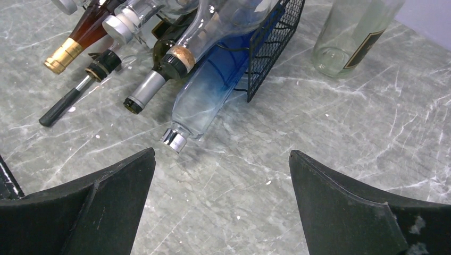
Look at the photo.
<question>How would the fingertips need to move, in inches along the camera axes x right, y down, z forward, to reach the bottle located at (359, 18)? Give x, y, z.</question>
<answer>[7.1, -6.4, 6.2]</answer>
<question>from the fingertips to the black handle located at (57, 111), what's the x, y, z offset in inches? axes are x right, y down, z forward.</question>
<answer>[-11.6, -1.8, 9.7]</answer>
